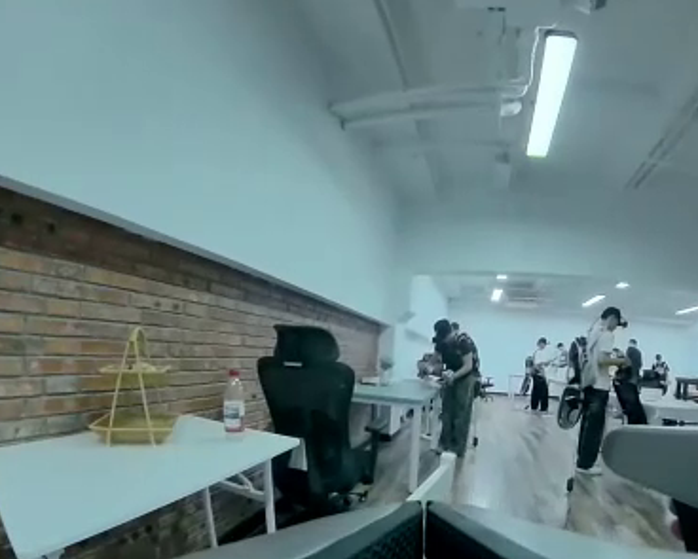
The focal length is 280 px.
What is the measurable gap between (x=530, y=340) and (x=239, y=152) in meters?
5.030

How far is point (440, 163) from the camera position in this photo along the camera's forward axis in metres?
3.127

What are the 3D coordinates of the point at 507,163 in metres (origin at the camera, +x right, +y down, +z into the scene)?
(1.376, -1.142, 2.422)

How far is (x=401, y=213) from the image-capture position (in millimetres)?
3583

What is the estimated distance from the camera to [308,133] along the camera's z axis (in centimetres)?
184.4

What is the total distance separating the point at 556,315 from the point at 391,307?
3354mm

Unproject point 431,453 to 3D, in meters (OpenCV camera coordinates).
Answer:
(0.796, 1.768, 2.477)

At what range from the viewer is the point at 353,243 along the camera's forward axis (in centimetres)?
245.0

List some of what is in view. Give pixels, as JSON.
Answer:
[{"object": "desk", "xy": [129, 468]}]

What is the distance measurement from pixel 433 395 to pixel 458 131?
7.720 ft

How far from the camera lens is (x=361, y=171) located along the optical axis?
2.586 m

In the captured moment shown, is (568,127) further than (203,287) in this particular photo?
Yes

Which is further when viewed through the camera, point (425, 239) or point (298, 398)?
point (425, 239)

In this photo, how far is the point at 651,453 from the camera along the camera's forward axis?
56 millimetres

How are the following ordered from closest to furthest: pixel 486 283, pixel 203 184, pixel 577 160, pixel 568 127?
pixel 203 184, pixel 568 127, pixel 577 160, pixel 486 283

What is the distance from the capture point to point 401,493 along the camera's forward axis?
1.663m

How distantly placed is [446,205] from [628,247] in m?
2.190

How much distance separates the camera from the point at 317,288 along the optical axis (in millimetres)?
1935
